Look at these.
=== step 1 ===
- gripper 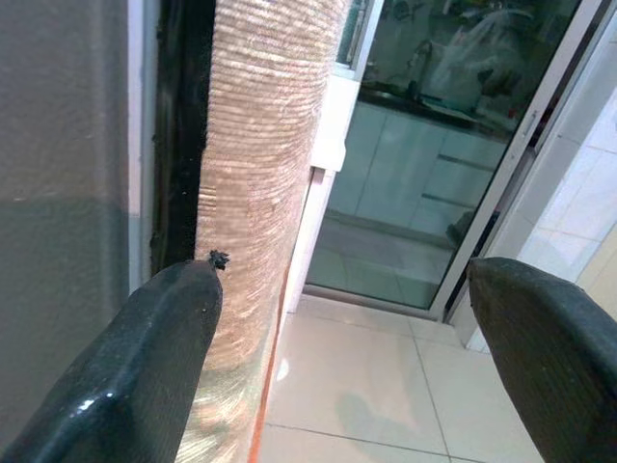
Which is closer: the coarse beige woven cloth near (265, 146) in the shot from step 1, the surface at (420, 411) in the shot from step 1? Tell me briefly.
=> Pretty sure it's the coarse beige woven cloth near (265, 146) in the shot from step 1.
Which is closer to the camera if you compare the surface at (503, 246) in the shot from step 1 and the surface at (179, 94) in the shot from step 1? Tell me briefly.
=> Should be the surface at (179, 94) in the shot from step 1.
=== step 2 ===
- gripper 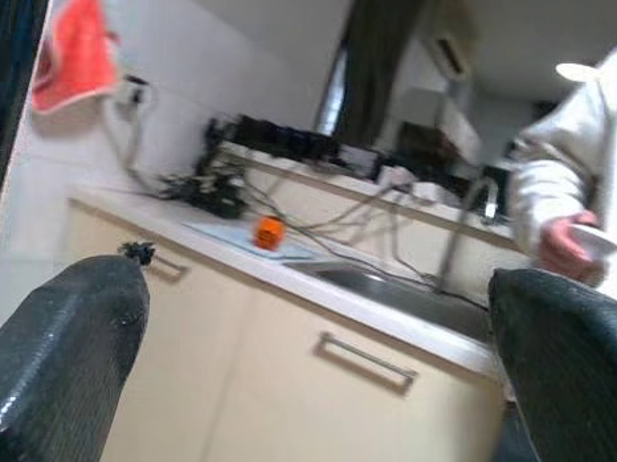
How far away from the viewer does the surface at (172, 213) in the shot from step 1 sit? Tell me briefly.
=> It's 100 mm away.
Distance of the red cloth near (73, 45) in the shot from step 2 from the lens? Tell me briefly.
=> That's 1083 mm.
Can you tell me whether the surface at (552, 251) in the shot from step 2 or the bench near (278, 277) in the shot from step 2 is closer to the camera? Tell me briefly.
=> Going with the surface at (552, 251) in the shot from step 2.
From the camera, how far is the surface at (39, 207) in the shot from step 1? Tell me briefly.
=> Somewhere near 98 mm.
